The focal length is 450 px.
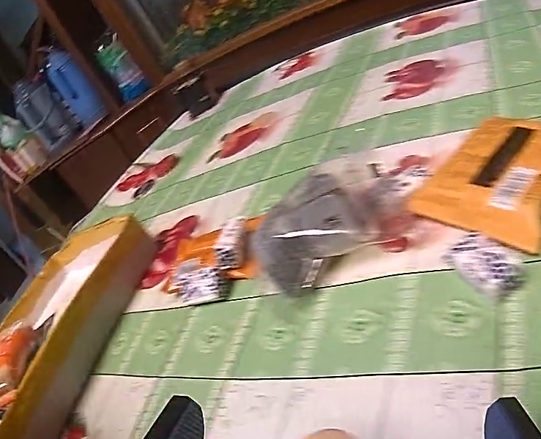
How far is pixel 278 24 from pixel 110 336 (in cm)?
116.6

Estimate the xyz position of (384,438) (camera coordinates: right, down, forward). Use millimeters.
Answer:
(43, 86, 158)

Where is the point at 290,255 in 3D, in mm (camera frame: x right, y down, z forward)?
(11, 19, 239)

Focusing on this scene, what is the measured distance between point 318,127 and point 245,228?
16.6 centimetres

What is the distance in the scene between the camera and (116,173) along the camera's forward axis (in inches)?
66.89

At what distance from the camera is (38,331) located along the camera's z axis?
14.23 inches

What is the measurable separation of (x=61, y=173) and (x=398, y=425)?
6.284 ft

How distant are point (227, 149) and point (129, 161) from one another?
4.015ft

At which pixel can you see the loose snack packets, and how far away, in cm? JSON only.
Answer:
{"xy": [506, 185], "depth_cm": 20.3}

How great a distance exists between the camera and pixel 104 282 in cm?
34.4

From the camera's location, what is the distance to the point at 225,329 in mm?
266

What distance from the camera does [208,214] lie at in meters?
0.40

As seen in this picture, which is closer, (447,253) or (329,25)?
(447,253)

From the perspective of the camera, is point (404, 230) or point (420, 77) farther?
point (420, 77)

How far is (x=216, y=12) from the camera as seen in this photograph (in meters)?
1.38

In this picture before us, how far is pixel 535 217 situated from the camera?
0.18 meters

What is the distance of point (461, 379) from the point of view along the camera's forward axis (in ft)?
0.52

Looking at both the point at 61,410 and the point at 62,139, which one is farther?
the point at 62,139
